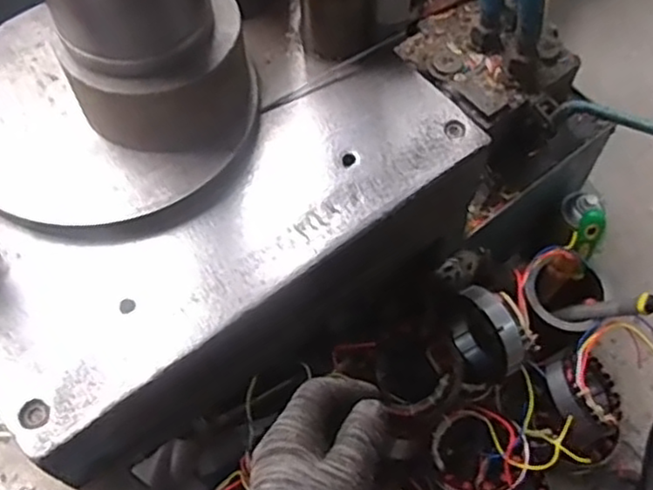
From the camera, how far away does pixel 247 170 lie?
0.600 metres

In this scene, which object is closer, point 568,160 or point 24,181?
point 24,181

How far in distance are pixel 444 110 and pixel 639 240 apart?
0.607m

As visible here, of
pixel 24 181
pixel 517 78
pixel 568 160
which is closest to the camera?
pixel 24 181

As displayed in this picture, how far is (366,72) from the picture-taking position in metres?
0.658

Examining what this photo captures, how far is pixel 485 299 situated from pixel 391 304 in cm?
12.8

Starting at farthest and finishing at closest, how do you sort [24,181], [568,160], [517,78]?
[568,160] > [517,78] > [24,181]

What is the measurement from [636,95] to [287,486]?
110.2 centimetres

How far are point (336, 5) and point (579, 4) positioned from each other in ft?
2.875

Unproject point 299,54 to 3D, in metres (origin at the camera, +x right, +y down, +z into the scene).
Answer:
(-0.025, -0.182, 0.673)

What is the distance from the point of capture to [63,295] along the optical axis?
1.773ft

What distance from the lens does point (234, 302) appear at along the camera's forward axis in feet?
1.738

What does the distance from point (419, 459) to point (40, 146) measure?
50.7 cm

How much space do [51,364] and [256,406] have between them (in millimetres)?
336

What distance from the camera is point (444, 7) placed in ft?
2.750

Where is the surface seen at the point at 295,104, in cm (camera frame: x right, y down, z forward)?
(-2.7, -12.7, 63.4)

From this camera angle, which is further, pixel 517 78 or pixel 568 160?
pixel 568 160

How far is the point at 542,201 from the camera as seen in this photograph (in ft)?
3.259

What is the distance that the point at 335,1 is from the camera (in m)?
0.619

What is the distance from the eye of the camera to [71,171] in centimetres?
58.0

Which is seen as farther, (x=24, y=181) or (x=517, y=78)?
(x=517, y=78)

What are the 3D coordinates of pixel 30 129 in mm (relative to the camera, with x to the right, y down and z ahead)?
(-253, -97, 599)

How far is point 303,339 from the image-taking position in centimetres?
83.0
